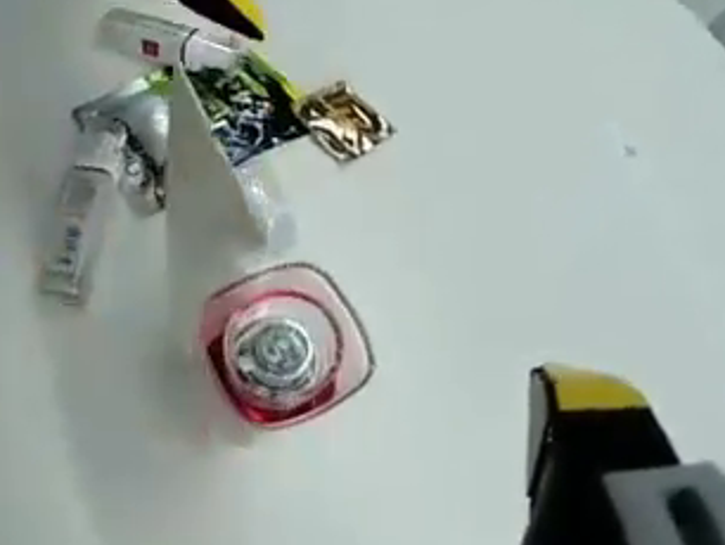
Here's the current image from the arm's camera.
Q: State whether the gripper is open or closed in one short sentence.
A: The gripper is open.
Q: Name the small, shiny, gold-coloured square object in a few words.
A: A gold foil packet
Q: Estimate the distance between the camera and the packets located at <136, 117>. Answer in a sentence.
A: I'd estimate 315 millimetres.
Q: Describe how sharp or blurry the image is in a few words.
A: Somewhat blurry, low detail
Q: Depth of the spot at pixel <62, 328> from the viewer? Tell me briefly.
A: 248 millimetres, roughly.
